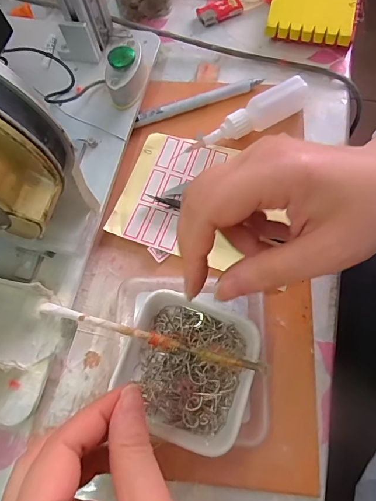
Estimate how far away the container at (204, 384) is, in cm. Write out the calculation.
Edge pixels: (214, 302), (163, 439)
Physical size ≈ 9.6 cm
Size in the image = √((214 − 163)² + (439 − 302)²) = 146 px
Focal length ≈ 380 px
Depth = focal length × physical size / size in the image = 380 × 9.6 / 146 = 25.0 cm
